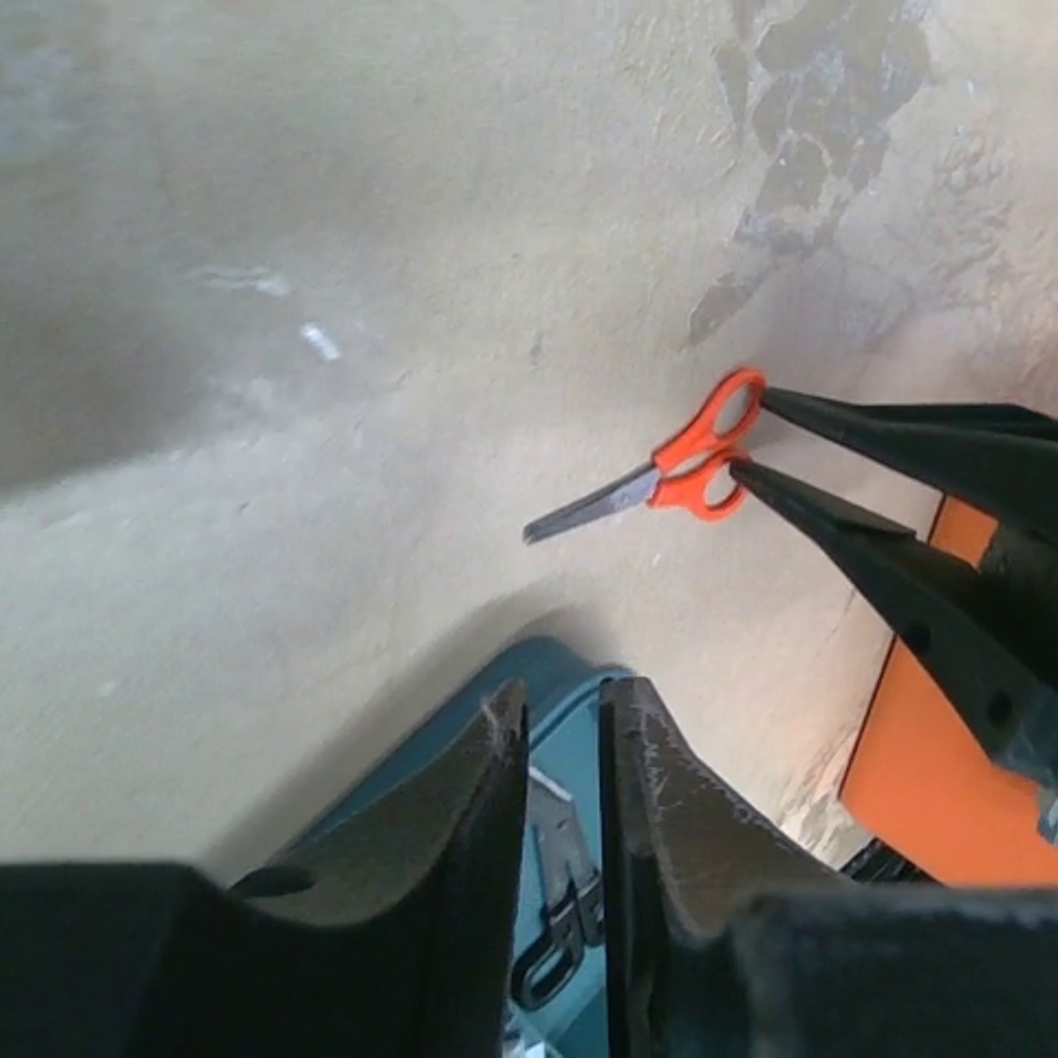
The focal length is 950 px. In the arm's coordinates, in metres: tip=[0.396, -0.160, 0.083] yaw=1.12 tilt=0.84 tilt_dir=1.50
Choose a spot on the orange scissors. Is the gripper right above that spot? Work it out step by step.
Orange scissors: pixel (673, 479)
Spot straight below the gripper: (336, 530)
Offset right in the image ≈ 0.103 m
Offset up in the image ≈ -0.028 m (measured in the arm's xy plane; from this camera angle, the point appears above the landing spot)
Image right, in the arm's axes = (cos(yaw), sin(yaw)) = (cos(1.12), sin(1.12)) = (0.436, 0.900)
Image up, in the arm's axes = (-sin(yaw), cos(yaw)) = (-0.900, 0.436)
Move = offset right · image right + offset up · image up = 0.103 · (0.436, 0.900) + (-0.028) · (-0.900, 0.436) = (0.070, 0.080) m
New position = tip + move = (0.396, -0.160) + (0.070, 0.080) = (0.466, -0.080) m
Length of the move = √(0.070² + 0.080²) = 0.106 m
Lined up (within 0.02 m)? 0.106 ≥ 0.02, so no
